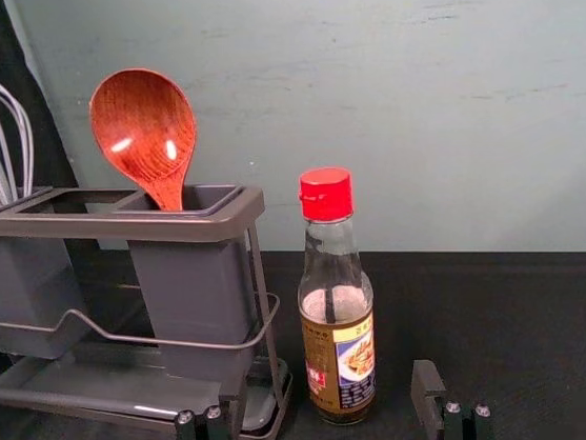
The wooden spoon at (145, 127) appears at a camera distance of twenty-six centimetres.
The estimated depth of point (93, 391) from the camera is thirty-two centimetres.
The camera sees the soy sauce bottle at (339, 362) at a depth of twenty-six centimetres.
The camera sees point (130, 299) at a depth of forty-seven centimetres.
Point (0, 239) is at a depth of twenty-seven centimetres.
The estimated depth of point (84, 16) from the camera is seventy-eight centimetres.
